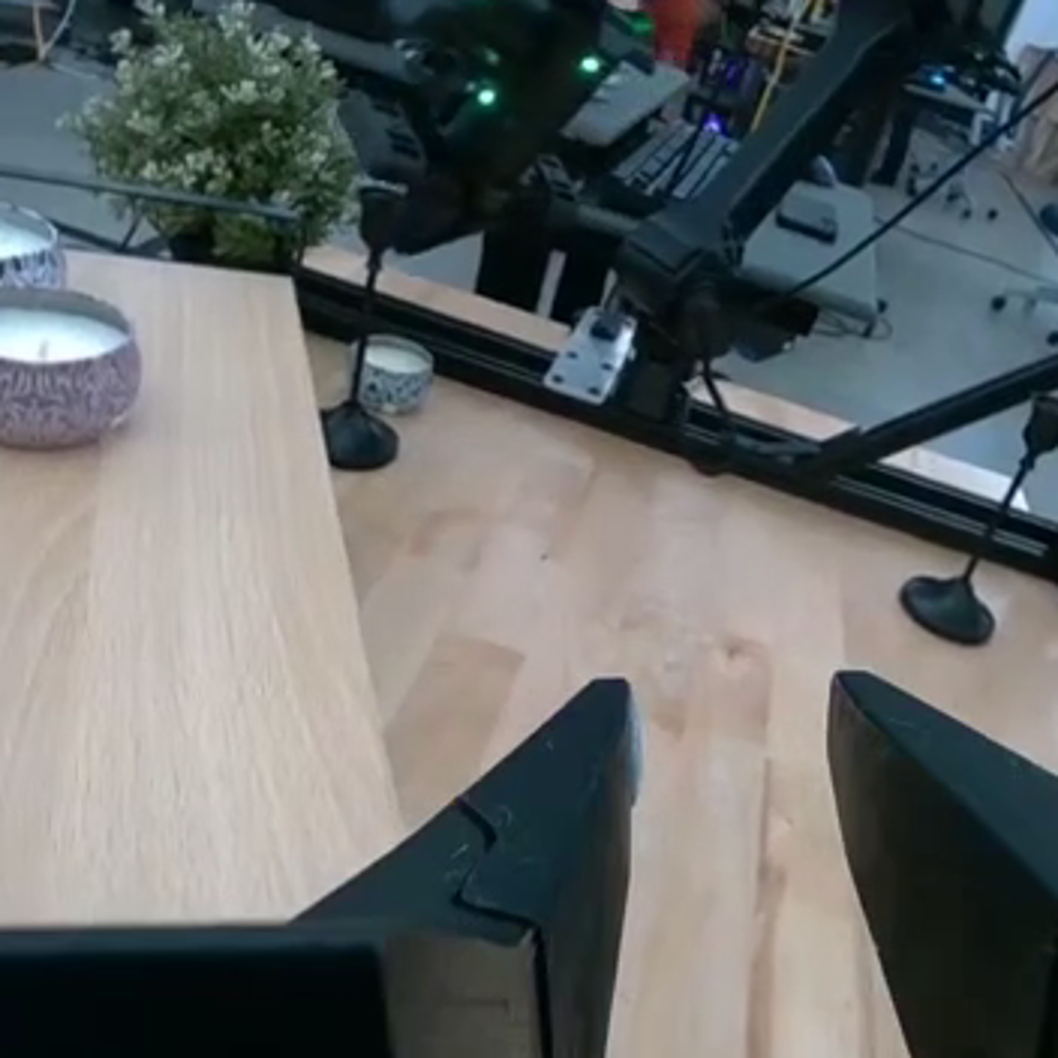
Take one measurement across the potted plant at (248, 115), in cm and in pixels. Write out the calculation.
Physical span ≈ 15.8 cm
Opposite edges: (122, 207), (324, 60)
Span in the image = √((324 − 122)² + (207 − 60)²) = 250 px
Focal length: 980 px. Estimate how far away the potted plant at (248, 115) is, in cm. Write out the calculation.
Distance from the camera = focal length × physical span / span in the image = 980 × 15.8 / 250 = 61.9 cm
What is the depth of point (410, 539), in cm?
58.7
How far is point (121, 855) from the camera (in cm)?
21.6
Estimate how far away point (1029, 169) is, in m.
5.100
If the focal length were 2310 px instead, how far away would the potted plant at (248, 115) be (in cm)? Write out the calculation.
Distance from the camera = focal length × physical span / span in the image = 2310 × 15.8 / 250 = 146.0 cm
